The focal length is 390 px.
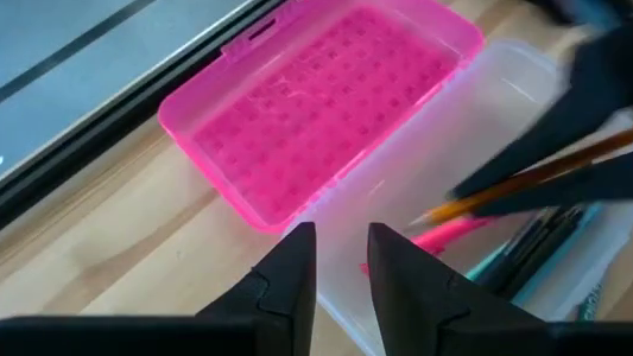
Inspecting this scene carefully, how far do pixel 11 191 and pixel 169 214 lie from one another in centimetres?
11.9

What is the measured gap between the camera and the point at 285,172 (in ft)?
0.90

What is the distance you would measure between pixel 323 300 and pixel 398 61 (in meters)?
0.19

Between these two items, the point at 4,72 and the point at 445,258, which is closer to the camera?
the point at 445,258

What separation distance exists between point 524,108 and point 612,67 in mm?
153

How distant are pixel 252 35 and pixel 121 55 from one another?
1445mm

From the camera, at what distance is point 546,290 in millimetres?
229

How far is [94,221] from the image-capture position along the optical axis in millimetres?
275

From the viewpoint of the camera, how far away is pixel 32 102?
56.37 inches

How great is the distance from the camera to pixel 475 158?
0.27 metres

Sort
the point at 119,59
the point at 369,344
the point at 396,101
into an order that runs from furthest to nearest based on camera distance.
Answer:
the point at 119,59 > the point at 396,101 > the point at 369,344

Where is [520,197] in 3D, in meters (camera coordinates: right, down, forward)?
(0.084, 0.008, 0.159)

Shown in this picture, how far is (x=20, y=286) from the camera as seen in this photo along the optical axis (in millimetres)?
259

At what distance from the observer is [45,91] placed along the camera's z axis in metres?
1.45

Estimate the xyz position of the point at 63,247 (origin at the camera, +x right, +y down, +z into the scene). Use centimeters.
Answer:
(-17.9, 4.9, 26.8)

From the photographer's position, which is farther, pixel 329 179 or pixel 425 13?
pixel 425 13

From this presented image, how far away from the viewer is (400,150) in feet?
0.90

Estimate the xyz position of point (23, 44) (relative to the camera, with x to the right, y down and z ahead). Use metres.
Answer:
(-1.231, -0.561, 1.577)

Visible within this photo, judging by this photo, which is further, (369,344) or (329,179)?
(329,179)

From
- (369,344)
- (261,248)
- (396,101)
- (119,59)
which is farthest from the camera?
(119,59)

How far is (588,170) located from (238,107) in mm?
231

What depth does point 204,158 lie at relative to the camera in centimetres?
27.9

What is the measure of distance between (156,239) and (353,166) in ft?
0.48
